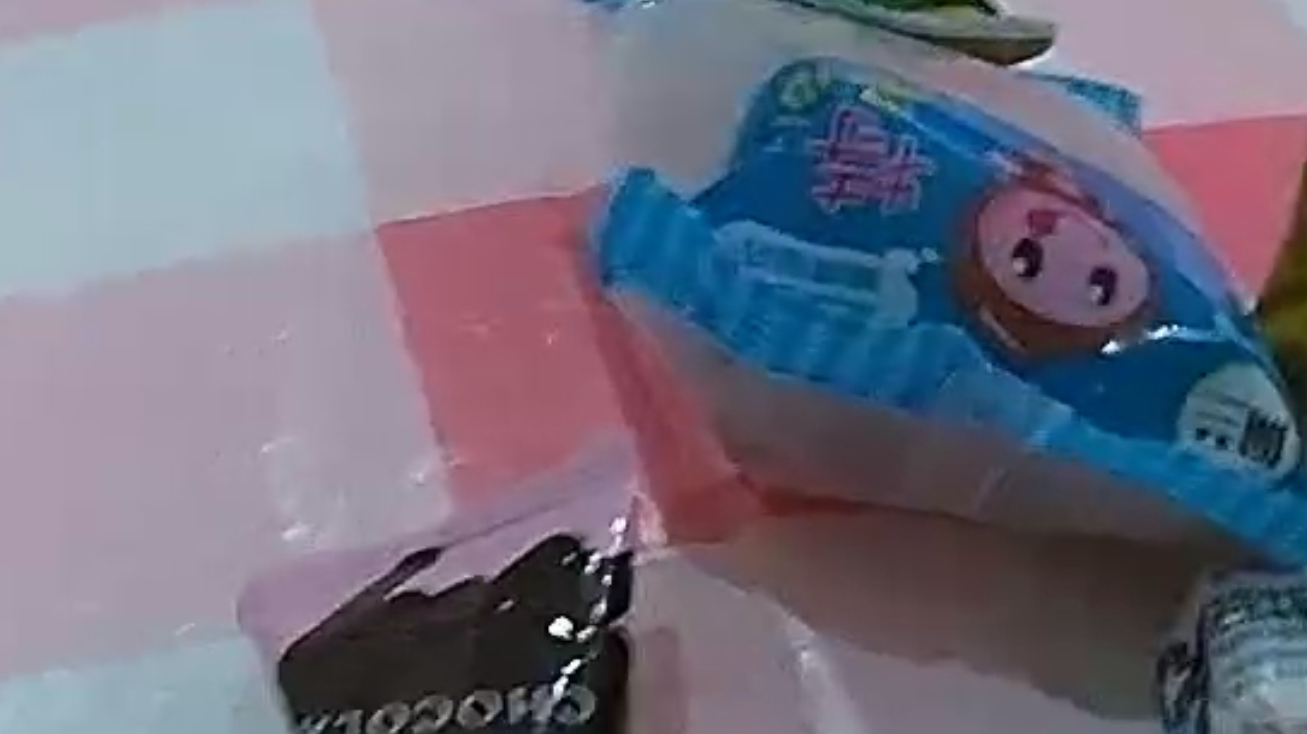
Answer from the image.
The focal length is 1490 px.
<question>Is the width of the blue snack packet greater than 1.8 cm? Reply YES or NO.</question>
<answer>YES.</answer>
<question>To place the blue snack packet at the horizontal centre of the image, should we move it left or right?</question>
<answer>Left.</answer>
